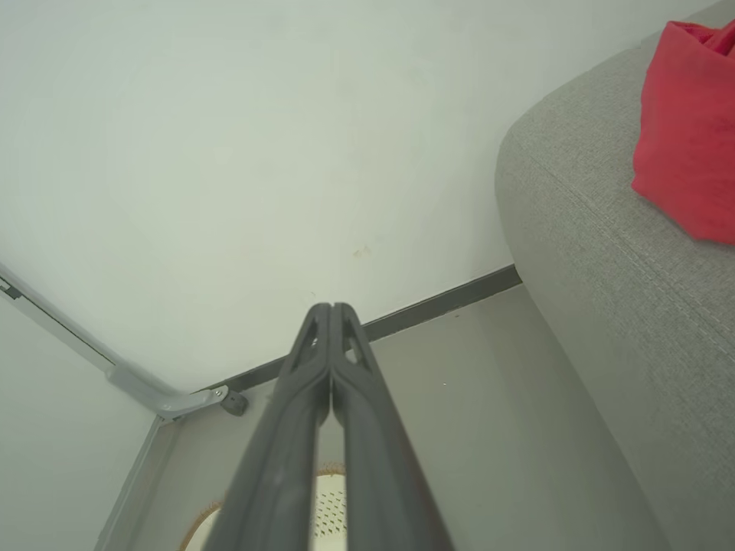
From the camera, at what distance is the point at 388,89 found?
52.8cm

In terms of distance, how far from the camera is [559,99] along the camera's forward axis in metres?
0.435

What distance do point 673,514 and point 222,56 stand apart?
2.153ft

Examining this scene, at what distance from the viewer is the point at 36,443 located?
62.5 centimetres

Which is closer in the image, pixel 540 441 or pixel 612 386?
pixel 612 386

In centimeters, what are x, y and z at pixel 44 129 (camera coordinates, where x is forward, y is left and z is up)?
(54.3, 49.2, 22.5)

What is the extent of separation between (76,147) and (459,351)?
72.2 cm

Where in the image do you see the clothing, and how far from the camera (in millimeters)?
[729, 145], 189 millimeters

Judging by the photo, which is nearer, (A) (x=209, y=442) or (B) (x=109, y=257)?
(B) (x=109, y=257)

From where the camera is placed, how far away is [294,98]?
532 mm

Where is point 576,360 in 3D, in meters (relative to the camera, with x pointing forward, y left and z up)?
(0.386, -0.216, -0.088)

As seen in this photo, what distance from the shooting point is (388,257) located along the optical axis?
690 millimetres

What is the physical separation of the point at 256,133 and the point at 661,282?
0.522 m

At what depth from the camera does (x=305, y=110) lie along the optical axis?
1.779ft

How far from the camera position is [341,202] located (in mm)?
626

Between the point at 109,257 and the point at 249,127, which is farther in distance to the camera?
the point at 109,257

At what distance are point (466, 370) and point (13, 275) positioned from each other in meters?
0.908

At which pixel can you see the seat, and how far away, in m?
(661, 306), 0.224 m

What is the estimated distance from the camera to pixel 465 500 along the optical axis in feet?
1.605
